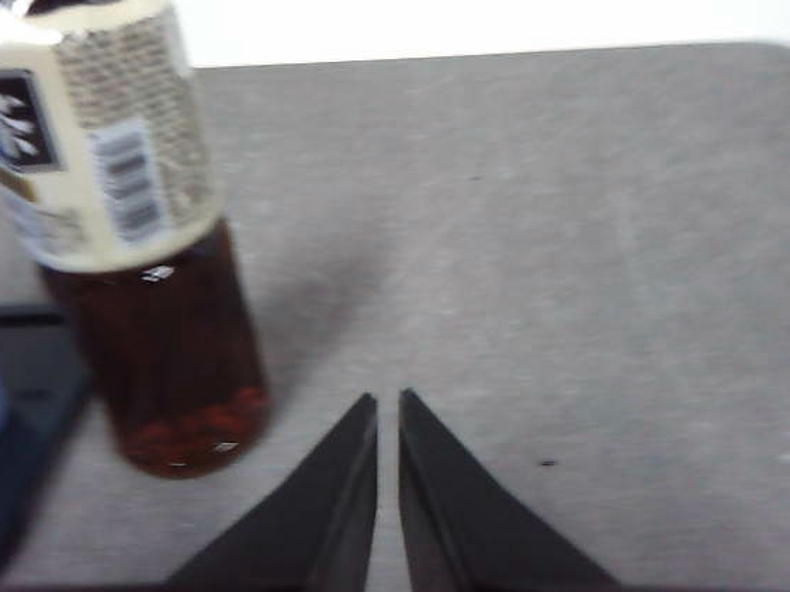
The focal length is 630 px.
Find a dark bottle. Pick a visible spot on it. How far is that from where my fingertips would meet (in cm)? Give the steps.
Where the fingertips would meet: pixel (390, 413), depth ≈ 12.3 cm
Dark bottle: pixel (114, 191), depth ≈ 18.7 cm
Ahead = object depth - fingertip depth = 18.7 - 12.3 = 6.4 cm
Right of the fingertips ≈ -8.0 cm
Down from the fingertips ≈ -5.0 cm
Distance = √(ahead² + right² + down²) = √(6.4² + (-8.0)² + (-5.0)²) = 11.4 cm
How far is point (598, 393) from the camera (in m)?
0.279
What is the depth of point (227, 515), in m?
0.239
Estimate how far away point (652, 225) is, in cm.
38.8
